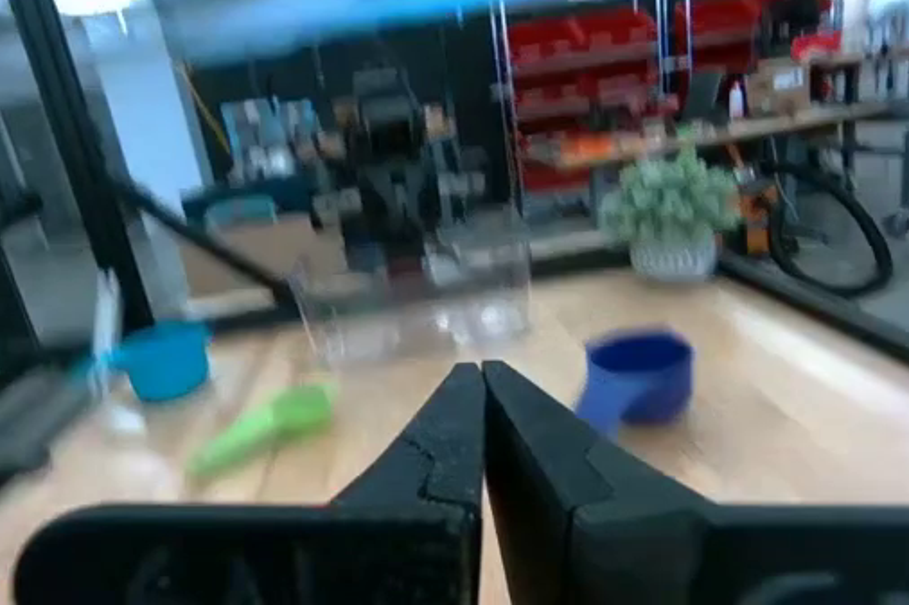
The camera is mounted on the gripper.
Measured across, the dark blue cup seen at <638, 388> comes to 0.07 metres.
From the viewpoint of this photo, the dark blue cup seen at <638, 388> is 0.39 metres away.
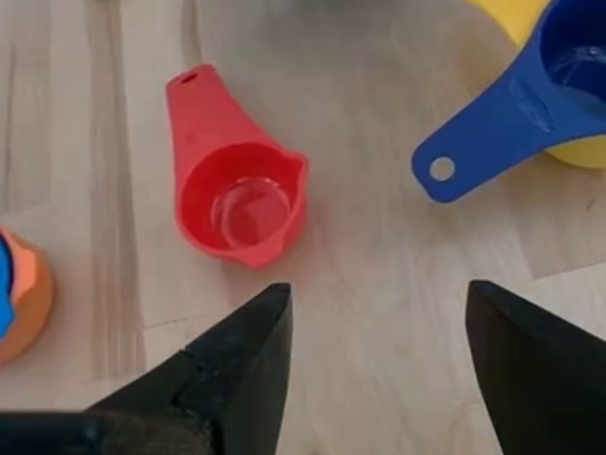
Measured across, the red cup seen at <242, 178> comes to 0.06 metres.
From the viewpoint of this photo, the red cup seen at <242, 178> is 0.26 metres away.
